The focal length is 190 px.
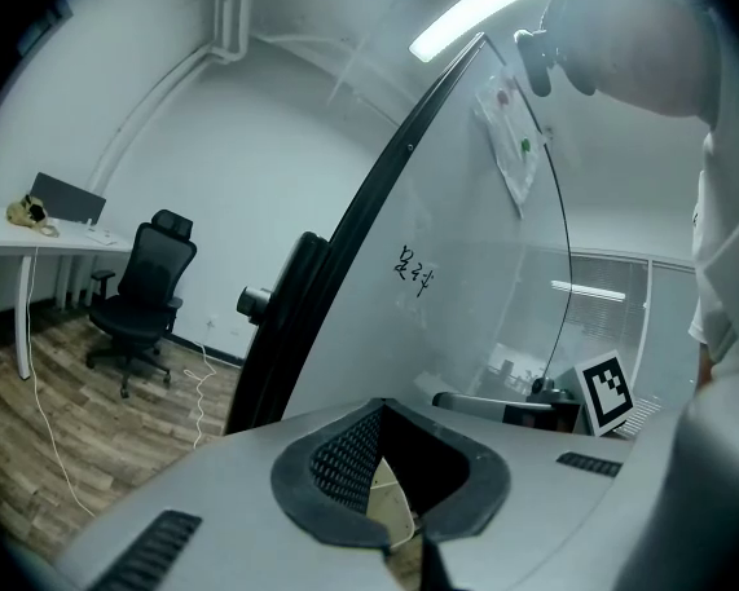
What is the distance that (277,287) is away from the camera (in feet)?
0.382

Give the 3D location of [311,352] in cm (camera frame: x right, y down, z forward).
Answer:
(-4.3, 4.2, 13.9)

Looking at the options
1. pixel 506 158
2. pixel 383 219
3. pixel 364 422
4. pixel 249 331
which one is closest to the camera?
pixel 364 422

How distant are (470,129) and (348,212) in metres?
0.203

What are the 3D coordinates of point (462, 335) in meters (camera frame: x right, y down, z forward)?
(0.121, 0.052, 0.235)

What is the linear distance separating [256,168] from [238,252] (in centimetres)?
83.5

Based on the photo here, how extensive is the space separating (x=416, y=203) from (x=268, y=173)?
2116 mm

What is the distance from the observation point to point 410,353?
19.2 cm

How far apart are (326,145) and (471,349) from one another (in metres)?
2.409

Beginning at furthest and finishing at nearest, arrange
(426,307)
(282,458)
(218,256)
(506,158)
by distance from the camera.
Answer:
(218,256)
(506,158)
(426,307)
(282,458)

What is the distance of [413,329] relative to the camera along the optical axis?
0.188 m

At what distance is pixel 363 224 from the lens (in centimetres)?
14.1

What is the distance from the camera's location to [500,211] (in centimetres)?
23.7

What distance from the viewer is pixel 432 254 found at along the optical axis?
0.601ft

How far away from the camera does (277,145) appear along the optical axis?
1.612m

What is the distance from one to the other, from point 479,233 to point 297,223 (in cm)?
196.1

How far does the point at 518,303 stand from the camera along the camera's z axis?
326 millimetres

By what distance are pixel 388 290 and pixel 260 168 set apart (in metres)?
2.174

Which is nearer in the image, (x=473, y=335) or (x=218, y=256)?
(x=473, y=335)

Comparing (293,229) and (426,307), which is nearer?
(426,307)

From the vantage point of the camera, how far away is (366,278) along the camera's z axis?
15.2cm

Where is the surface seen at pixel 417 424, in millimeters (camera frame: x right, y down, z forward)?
(21, 57, 75)

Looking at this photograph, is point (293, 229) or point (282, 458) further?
point (293, 229)
